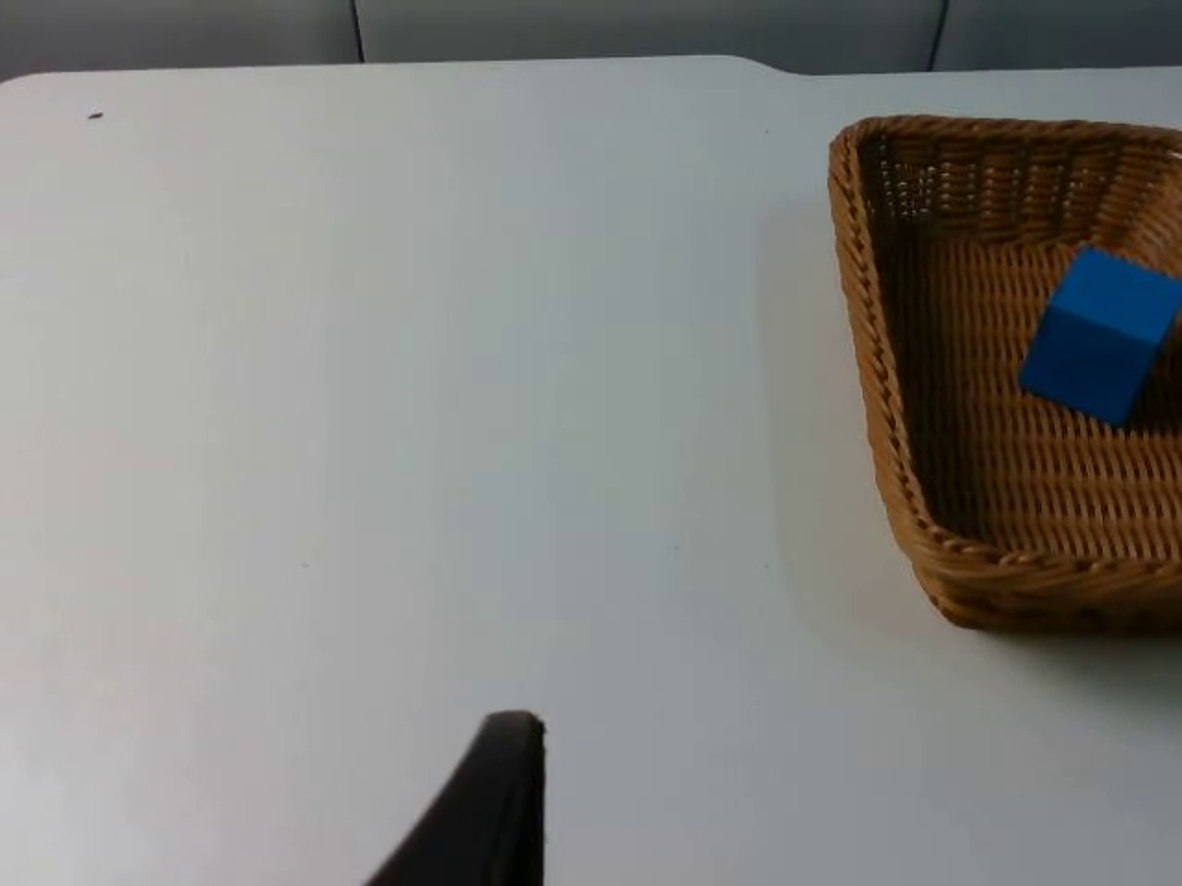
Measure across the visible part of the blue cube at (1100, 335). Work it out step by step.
Actual size ≈ 6.9 cm
Edges: (1069, 405), (1133, 264)
Size in the image = √((1133 − 1069)² + (405 − 264)²) = 155 px
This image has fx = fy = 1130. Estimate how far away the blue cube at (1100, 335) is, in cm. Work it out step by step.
Depth = focal length × actual size ÷ size in the image = 1130 × 6.9 ÷ 155 = 50.3 cm
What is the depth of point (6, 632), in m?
0.458
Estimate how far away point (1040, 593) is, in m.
0.428
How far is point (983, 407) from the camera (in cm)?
54.2
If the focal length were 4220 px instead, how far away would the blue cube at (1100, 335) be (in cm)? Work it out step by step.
Depth = focal length × actual size ÷ size in the image = 4220 × 6.9 ÷ 155 = 187.9 cm
